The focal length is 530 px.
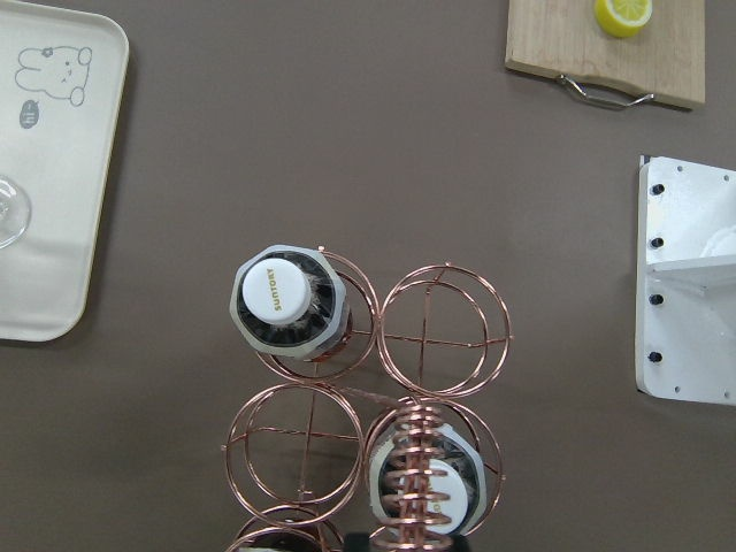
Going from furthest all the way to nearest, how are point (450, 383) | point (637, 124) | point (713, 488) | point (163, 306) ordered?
point (637, 124)
point (713, 488)
point (450, 383)
point (163, 306)

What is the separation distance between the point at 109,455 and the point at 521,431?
376mm

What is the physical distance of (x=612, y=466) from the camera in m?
0.534

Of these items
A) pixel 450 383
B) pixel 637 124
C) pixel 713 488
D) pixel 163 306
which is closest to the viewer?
pixel 163 306

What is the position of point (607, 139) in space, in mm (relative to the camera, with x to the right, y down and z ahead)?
(266, -155, 594)

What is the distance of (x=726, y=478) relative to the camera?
1.821ft

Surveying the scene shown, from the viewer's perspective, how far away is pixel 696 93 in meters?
0.614

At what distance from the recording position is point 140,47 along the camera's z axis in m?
0.515

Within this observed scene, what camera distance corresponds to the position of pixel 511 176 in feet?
1.855

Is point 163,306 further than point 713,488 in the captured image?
No

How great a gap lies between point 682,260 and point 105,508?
57.7cm

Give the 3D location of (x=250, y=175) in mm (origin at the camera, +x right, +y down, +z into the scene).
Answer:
(-114, -100, 515)

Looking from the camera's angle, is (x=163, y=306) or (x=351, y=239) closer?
(x=163, y=306)

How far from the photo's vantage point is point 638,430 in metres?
0.546

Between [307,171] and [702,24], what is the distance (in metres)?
0.510

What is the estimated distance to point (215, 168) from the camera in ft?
1.672

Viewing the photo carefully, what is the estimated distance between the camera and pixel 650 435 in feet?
1.794

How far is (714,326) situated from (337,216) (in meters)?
0.415

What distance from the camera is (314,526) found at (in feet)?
1.532

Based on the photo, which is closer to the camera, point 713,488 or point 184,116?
point 184,116

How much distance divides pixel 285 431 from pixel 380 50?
1.298 ft

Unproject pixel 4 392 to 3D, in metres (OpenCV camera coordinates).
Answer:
(-0.306, 0.095, 0.447)

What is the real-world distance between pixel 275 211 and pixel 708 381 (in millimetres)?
479
